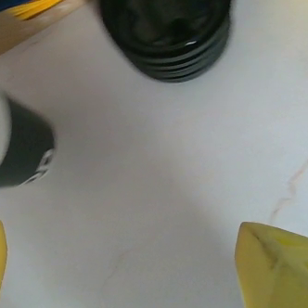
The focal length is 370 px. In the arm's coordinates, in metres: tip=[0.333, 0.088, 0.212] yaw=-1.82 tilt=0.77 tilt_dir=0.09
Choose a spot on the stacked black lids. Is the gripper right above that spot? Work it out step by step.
Stacked black lids: pixel (166, 5)
Where the gripper would land: (200, 214)
Error right in the picture: about -0.010 m
Error up in the picture: about 0.140 m
Picture right, in the arm's axes = (cos(yaw), sin(yaw)) = (cos(-1.82), sin(-1.82)) = (-0.247, -0.969)
Picture up, in the arm's axes = (-sin(yaw), cos(yaw)) = (0.969, -0.247)
Move = error right * picture right + error up * picture up = -0.010 * (-0.247, -0.969) + 0.140 * (0.969, -0.247) = (0.138, -0.025) m
Goal = tip + move = (0.333, 0.088) + (0.138, -0.025) = (0.471, 0.063) m
Distance to move = sqrt(0.138^2 + (-0.025)^2) = 0.140 m
Lined up (within 0.02 m)? 0.140 >= 0.02, so no
